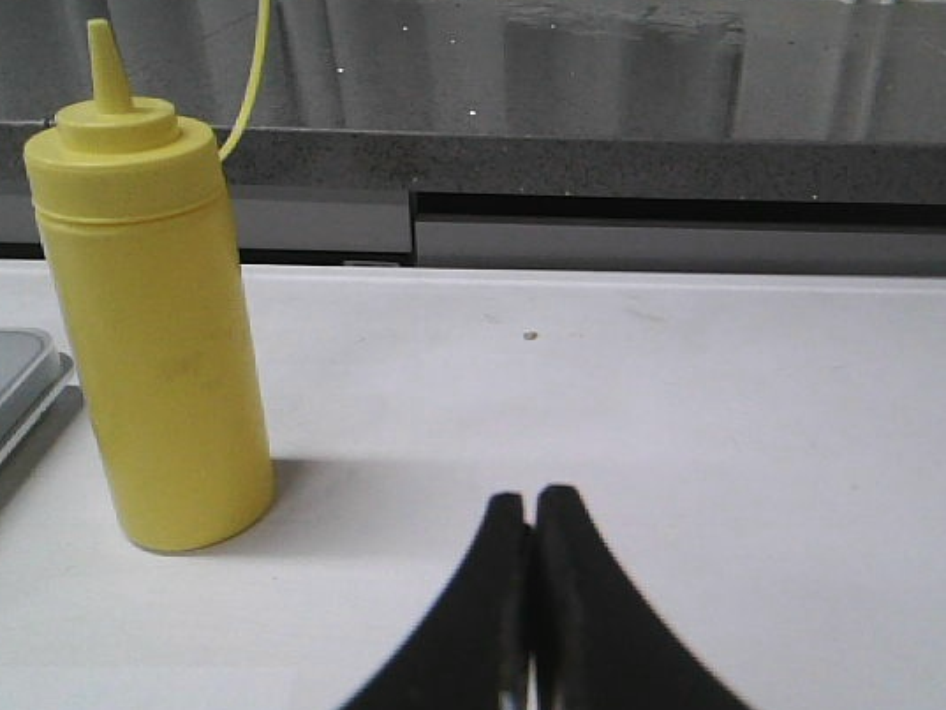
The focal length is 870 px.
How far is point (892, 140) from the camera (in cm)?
54.8
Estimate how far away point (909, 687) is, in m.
0.302
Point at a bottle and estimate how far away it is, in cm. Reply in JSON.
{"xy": [133, 203], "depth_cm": 28.4}
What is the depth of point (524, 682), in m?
0.074
